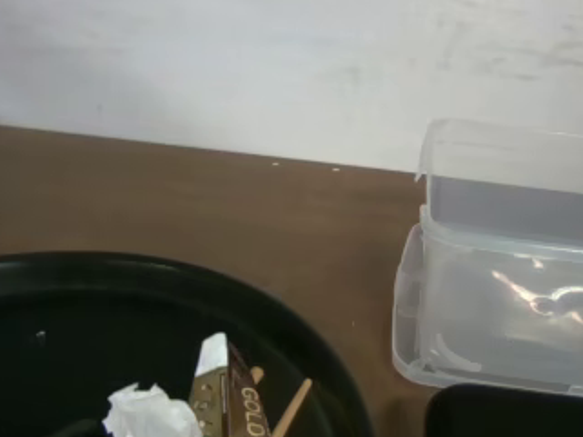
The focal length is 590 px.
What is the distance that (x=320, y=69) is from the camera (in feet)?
1.948

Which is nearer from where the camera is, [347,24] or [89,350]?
[89,350]

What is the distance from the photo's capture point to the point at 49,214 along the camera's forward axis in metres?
0.527

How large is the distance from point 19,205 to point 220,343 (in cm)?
31.0

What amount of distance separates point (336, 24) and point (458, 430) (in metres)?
0.410

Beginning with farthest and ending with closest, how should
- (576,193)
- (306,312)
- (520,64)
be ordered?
(520,64), (576,193), (306,312)

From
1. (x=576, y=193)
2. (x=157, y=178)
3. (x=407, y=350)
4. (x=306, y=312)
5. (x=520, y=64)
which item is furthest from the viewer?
(x=157, y=178)

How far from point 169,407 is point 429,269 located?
0.473 feet

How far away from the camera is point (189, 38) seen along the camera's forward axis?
2.012 feet

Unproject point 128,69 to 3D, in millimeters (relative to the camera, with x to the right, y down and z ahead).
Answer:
(-163, -152, 646)

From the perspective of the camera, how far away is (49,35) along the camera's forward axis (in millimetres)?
649

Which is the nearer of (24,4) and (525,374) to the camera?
(525,374)

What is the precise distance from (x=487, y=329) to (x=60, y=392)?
23.7cm

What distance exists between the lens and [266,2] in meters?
0.578

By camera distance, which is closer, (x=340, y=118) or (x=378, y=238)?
(x=378, y=238)

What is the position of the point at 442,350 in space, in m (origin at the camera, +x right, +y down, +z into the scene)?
(0.090, 0.079, 0.341)

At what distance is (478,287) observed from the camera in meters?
0.302

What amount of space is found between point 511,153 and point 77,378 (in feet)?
1.096

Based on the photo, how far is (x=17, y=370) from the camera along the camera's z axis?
356 millimetres

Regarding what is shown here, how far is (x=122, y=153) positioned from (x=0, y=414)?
0.364 metres

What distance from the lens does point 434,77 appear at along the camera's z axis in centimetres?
56.7

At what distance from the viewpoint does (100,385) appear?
34.4 centimetres

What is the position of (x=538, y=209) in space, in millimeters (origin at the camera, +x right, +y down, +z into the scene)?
(209, -8, 472)
